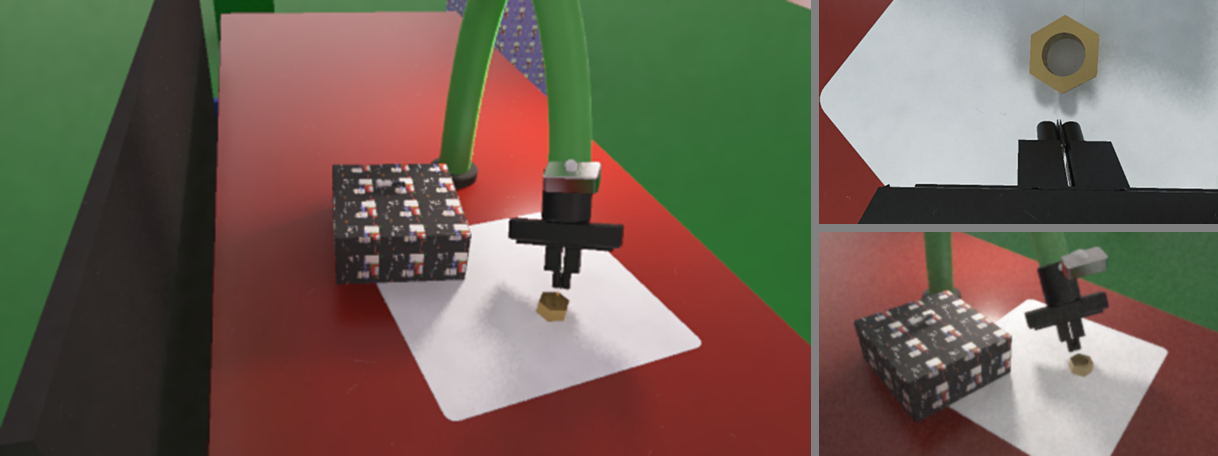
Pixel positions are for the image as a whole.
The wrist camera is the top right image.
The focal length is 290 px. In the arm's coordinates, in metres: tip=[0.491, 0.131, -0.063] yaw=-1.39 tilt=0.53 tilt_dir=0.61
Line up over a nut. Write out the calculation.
Nut: at (1052, 37)
Where the gripper would land: (1059, 124)
Offset right in the picture: about -0.004 m
Offset up in the picture: about 0.053 m
Picture right, in the arm's axes = (cos(yaw), sin(yaw)) = (cos(-1.39), sin(-1.39)) = (0.180, -0.984)
Picture up, in the arm's axes = (-sin(yaw), cos(yaw)) = (0.984, 0.180)
Move = offset right * picture right + offset up * picture up = -0.004 * (0.180, -0.984) + 0.053 * (0.984, 0.180) = (0.051, 0.013) m
Goal = tip + move = (0.491, 0.131) + (0.051, 0.013) = (0.542, 0.144) m
Distance to move = sqrt(0.051^2 + 0.013^2) = 0.053 m
Lined up to begin with (within 0.02 m)? 0.053 >= 0.02, so no
